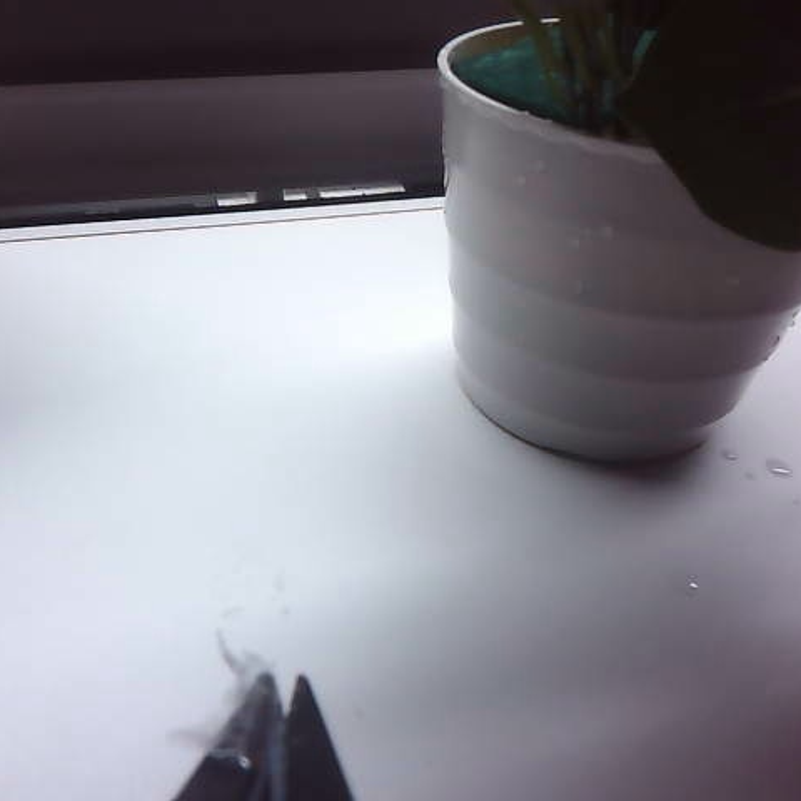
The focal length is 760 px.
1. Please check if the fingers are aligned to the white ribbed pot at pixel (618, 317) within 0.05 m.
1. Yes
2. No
2
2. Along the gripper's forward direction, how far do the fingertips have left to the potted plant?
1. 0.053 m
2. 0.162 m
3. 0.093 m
2
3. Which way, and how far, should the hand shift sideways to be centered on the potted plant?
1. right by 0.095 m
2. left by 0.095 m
1
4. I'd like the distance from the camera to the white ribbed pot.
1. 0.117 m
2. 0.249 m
2
